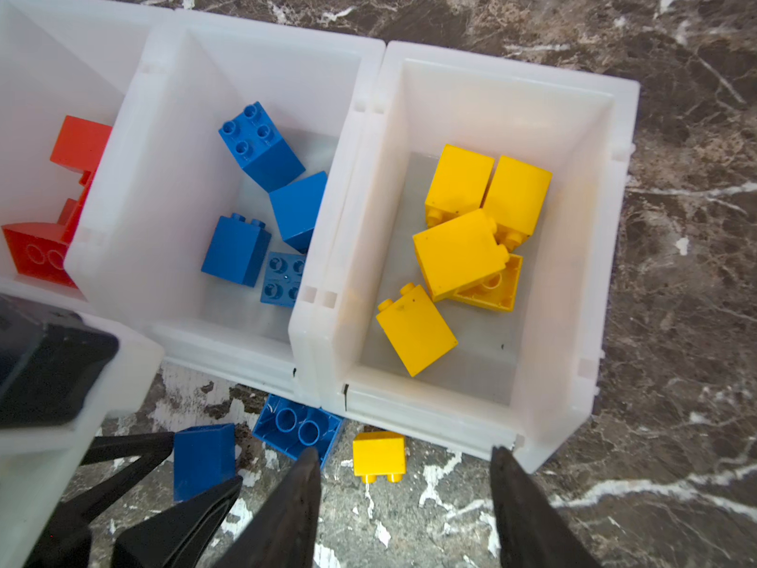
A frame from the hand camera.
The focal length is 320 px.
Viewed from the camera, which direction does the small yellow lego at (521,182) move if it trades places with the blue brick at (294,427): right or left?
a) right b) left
b) left
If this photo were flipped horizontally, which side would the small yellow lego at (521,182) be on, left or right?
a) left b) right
a) left
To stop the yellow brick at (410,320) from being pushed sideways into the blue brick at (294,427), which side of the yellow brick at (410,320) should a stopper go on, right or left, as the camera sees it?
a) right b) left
b) left
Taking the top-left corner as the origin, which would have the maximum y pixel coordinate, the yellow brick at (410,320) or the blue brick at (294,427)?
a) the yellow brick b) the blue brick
b) the blue brick
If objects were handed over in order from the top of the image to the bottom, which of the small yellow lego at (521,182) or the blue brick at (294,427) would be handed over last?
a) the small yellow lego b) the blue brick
b) the blue brick
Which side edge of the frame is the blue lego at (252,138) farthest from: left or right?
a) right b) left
a) right
